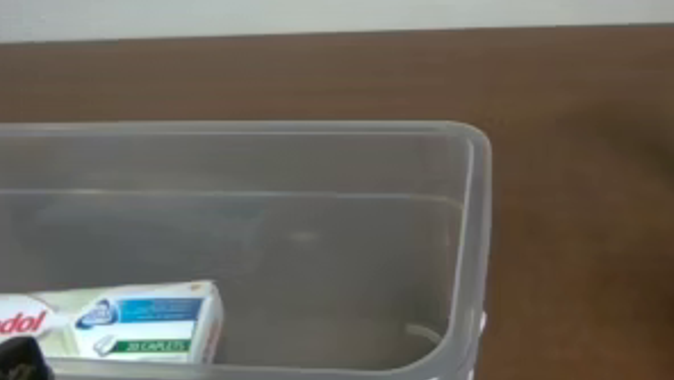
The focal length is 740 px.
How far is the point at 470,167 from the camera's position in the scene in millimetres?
267

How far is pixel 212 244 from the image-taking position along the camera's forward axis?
1.149 ft

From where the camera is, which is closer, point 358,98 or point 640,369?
point 640,369

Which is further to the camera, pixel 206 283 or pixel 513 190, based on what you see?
pixel 513 190

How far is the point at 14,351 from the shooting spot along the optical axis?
9.2 cm

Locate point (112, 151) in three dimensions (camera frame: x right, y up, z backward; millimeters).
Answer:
(-97, 18, -332)

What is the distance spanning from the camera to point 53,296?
341 mm

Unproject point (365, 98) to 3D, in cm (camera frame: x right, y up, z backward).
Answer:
(2.2, 6.7, -53.6)

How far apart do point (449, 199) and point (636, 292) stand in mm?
108

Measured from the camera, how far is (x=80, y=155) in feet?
1.106

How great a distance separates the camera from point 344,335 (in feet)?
1.133

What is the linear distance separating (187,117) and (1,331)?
24.8 cm

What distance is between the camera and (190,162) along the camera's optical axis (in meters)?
0.326

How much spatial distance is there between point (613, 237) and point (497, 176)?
0.266ft

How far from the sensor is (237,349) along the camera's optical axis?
34.8 centimetres

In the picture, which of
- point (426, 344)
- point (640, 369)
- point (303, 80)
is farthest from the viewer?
point (303, 80)

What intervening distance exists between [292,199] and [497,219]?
0.129m

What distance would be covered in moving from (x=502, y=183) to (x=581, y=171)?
4.8 centimetres

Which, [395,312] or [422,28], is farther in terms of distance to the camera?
[422,28]

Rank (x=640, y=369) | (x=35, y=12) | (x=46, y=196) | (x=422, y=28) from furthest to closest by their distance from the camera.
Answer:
(x=35, y=12) > (x=422, y=28) > (x=46, y=196) > (x=640, y=369)

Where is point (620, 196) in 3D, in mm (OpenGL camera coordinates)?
(157, -4, -399)

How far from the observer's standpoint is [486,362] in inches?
12.57

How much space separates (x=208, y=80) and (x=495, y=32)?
9.47 inches
